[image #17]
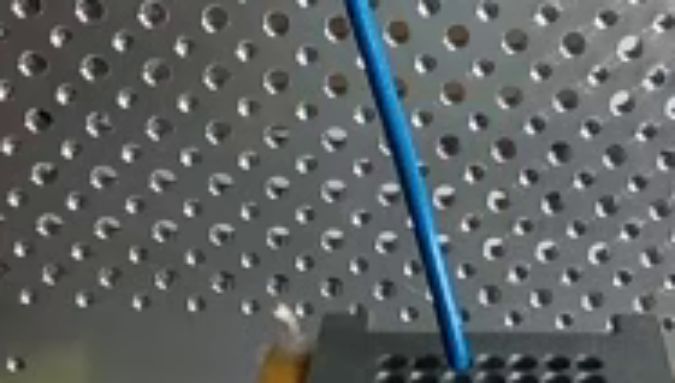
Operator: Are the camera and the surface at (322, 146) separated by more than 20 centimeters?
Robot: yes
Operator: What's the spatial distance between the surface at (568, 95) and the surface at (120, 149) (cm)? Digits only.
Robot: 15.8
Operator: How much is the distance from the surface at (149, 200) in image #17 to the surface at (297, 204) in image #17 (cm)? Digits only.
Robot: 5.2
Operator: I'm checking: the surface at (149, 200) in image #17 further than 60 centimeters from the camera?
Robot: no
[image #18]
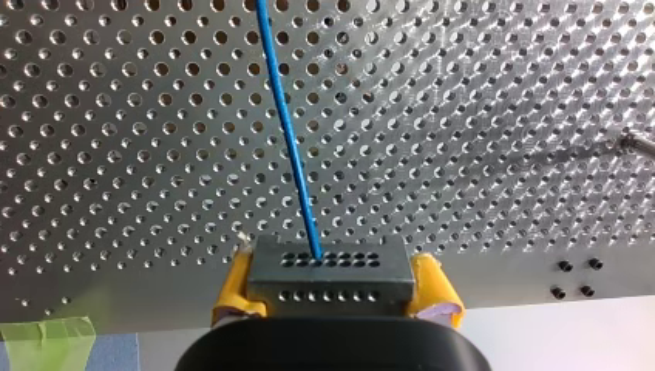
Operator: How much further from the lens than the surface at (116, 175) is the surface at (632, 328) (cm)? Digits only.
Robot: 59.8
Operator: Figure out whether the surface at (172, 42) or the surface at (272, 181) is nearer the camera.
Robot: surface at (172, 42)
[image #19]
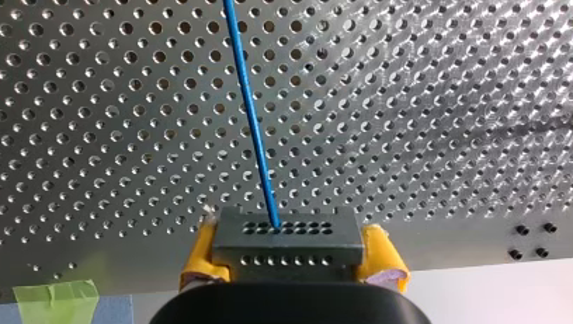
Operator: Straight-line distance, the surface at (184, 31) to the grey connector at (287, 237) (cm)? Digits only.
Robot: 23.5
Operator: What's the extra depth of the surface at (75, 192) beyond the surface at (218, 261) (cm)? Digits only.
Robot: 23.1
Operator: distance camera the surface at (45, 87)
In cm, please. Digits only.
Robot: 31.2
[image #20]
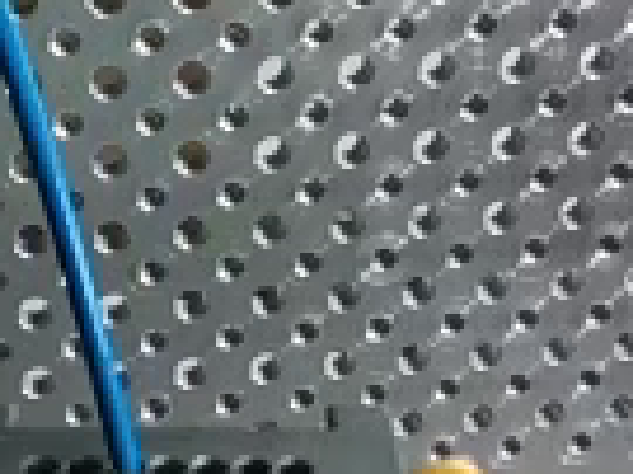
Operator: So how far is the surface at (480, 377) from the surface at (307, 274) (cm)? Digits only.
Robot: 6.0
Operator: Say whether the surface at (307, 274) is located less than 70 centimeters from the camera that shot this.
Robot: yes
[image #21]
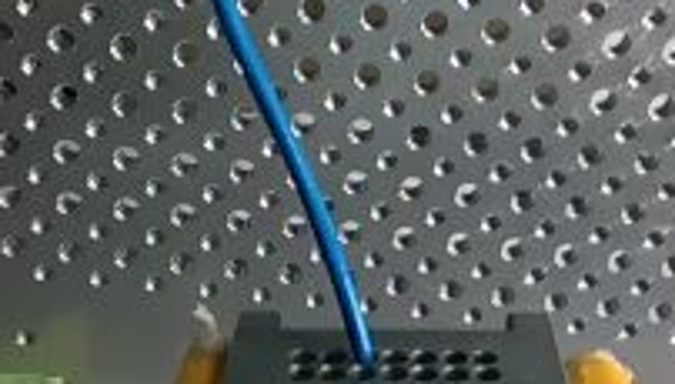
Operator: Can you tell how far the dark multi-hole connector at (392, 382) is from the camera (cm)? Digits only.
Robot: 12.0
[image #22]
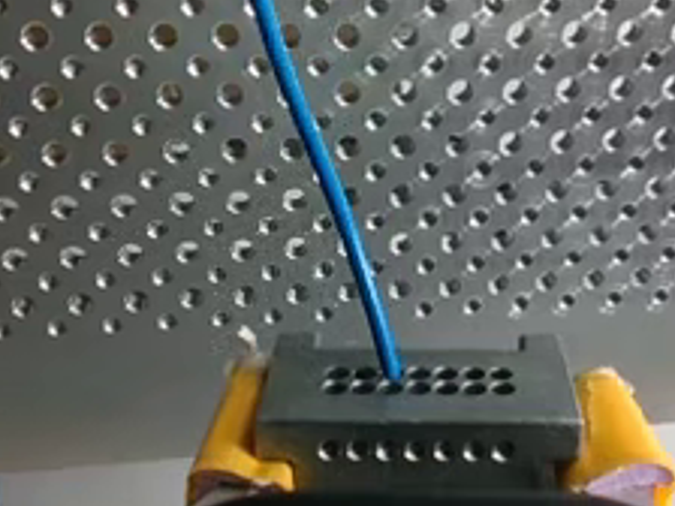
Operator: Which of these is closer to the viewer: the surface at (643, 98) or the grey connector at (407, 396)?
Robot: grey connector at (407, 396)
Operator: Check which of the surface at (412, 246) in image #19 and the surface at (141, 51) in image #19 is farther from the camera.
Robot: surface at (412, 246) in image #19
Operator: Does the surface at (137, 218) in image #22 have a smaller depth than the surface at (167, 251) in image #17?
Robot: yes
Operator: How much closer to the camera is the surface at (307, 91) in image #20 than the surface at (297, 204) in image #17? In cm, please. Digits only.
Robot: 5.5
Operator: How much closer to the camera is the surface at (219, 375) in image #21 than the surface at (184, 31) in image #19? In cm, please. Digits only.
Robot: 17.9
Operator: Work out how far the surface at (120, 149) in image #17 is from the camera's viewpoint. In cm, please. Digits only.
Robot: 39.5
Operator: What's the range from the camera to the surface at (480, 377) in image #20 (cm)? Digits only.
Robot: 38.8
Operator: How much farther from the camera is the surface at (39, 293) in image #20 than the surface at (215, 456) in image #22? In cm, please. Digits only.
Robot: 22.9
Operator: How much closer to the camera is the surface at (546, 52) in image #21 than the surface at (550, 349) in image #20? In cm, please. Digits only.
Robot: 6.3
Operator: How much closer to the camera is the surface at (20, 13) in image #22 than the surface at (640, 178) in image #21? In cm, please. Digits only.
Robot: 4.9
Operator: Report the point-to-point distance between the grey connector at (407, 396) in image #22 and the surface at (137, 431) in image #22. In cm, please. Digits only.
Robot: 28.2
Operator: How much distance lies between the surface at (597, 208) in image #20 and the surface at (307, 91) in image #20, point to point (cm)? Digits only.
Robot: 8.6
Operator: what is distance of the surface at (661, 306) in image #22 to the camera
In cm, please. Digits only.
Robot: 37.2
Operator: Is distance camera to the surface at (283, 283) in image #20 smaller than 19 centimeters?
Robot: no
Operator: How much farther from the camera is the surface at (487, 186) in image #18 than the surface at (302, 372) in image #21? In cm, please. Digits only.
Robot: 25.5
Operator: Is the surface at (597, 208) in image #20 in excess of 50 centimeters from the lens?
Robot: no
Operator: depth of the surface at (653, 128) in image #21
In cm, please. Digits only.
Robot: 34.1
